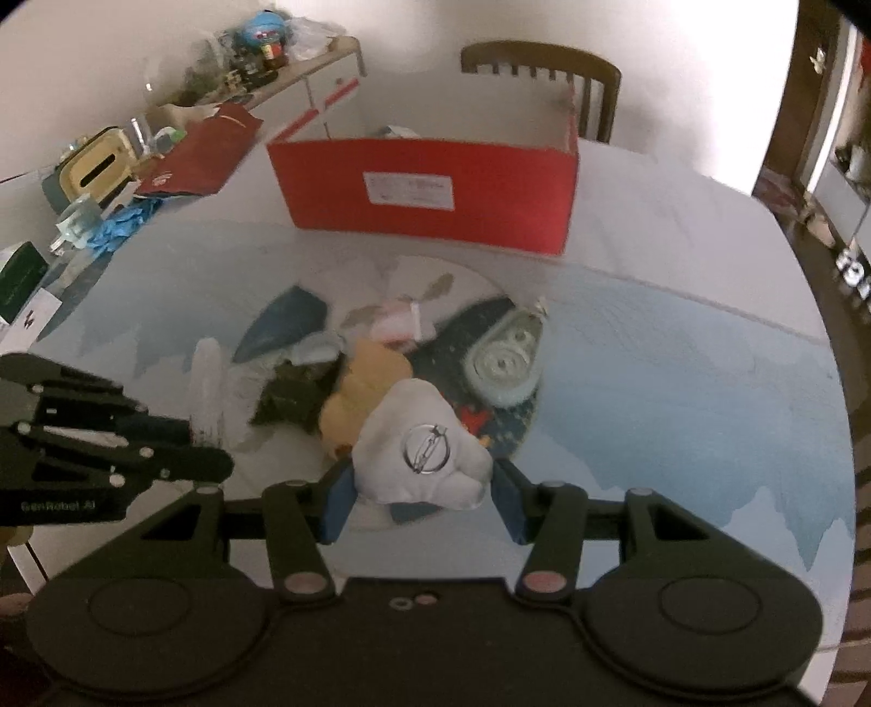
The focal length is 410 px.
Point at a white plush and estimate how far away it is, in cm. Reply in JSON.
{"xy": [382, 475], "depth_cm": 13.3}
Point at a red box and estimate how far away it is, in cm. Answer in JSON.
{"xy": [488, 173], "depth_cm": 28.9}
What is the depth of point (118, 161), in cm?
56.4
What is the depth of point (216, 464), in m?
0.179
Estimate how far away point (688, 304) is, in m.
0.301
